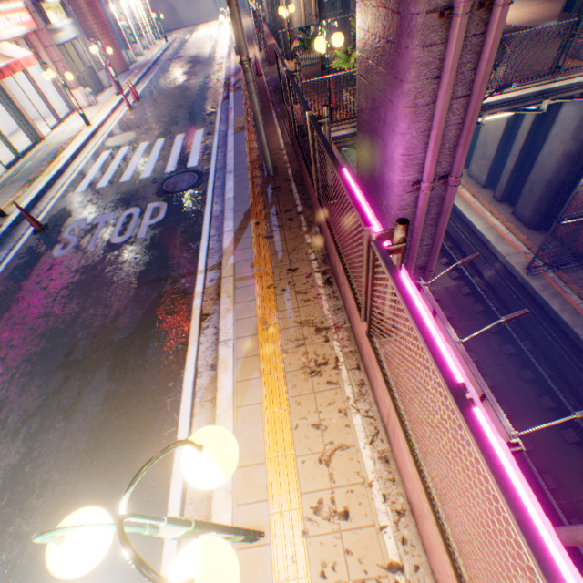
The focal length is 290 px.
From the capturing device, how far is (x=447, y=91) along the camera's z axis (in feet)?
14.4

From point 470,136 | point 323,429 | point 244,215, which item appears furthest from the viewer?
point 244,215

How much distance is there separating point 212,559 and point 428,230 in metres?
7.16

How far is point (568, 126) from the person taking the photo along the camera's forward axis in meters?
10.4

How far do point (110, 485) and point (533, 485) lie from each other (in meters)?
10.6

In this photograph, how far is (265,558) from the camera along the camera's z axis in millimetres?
2711

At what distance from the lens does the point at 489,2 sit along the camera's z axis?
3855 millimetres

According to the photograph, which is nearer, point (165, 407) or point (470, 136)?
point (165, 407)

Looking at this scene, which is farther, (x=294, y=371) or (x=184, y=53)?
(x=184, y=53)

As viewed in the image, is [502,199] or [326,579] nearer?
[326,579]

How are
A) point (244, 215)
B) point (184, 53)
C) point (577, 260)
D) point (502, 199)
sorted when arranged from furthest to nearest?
1. point (184, 53)
2. point (502, 199)
3. point (577, 260)
4. point (244, 215)

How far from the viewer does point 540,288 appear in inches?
435

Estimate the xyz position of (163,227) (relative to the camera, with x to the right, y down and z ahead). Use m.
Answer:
(-3.15, -1.58, 7.16)

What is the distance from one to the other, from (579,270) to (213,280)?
547 inches

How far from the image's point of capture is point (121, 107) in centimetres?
1563

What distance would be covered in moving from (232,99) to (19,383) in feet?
41.6

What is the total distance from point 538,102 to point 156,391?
1307cm

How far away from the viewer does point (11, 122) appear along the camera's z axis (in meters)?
14.9

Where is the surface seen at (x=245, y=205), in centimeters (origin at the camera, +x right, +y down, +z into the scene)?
(-108, -201, 681)

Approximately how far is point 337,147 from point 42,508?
10260mm

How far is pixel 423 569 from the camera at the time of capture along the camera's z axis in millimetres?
2477

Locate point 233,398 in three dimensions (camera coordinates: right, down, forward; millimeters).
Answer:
(-750, 1387, 3777)

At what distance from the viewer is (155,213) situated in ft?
25.2
